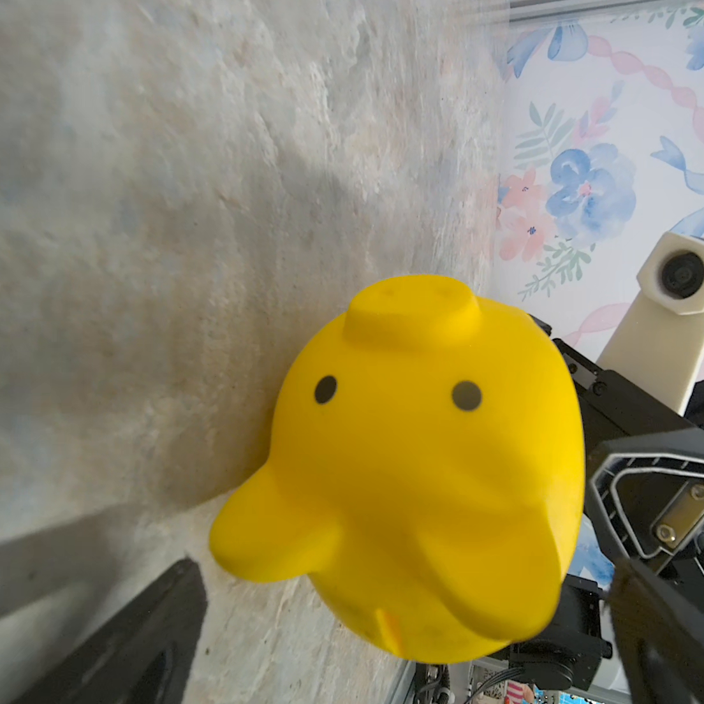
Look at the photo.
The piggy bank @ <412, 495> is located 1.9 centimeters from the end effector's fingertips.
